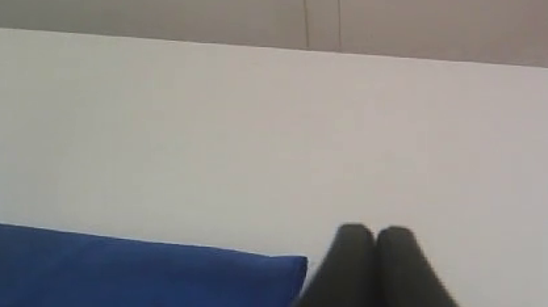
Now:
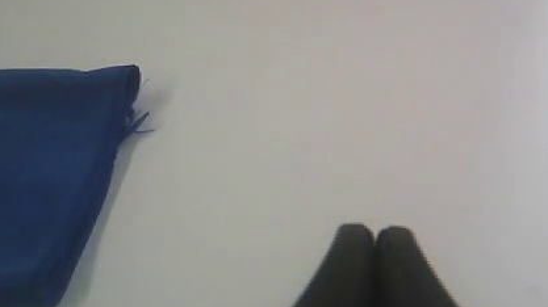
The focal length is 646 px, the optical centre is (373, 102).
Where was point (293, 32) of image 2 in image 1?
[447, 209]
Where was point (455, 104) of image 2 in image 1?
out of view
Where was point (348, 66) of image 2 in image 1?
[499, 262]
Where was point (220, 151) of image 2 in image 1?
out of view
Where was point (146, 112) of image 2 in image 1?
hidden
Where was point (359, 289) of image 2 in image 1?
on the gripper
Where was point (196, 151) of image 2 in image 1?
out of view
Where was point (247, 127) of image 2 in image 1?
out of view
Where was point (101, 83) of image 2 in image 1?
[280, 270]
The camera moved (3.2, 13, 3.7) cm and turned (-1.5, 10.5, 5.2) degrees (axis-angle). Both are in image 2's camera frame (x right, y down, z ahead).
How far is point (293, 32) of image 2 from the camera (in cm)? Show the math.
Same point in image 1: (447, 209)
Lens distortion: small
Without the rotation = (447, 209) rotated by (1.5, -10.5, -5.2) degrees = (337, 189)
Disparity in y = 189 - 32 = 157 px
Pixels from centre = 189 - 102 = 87 px
Depth = (focal length · move down - pixels from centre · move ahead) / disparity = (646 · 13 - 87 · 3.7) / 157 = (8398 - 321.9) / 157 = 8076.1 / 157 = 51.4 cm
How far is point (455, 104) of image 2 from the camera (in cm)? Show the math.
Same point in image 1: out of view, so can't triangulate
Depth ≈ 43.1 cm
